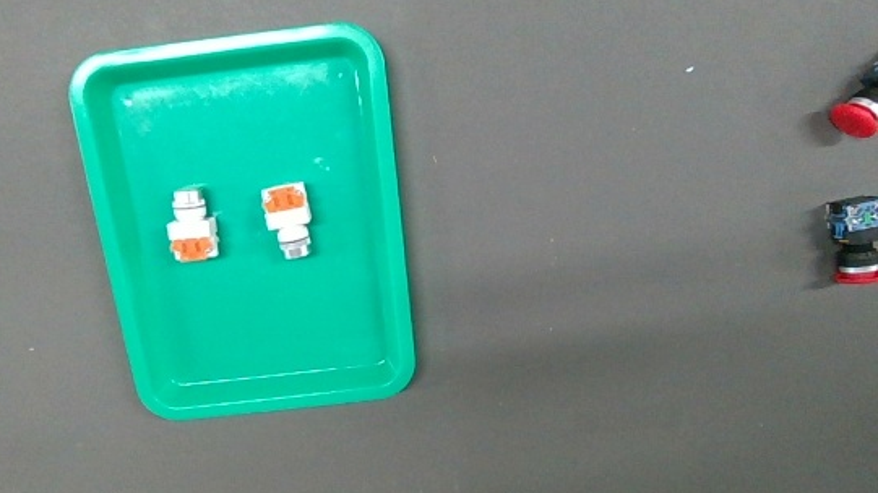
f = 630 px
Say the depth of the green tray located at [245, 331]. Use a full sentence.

The distance between the lens and the green tray located at [245, 331] is 604 millimeters.

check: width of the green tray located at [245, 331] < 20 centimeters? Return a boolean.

false

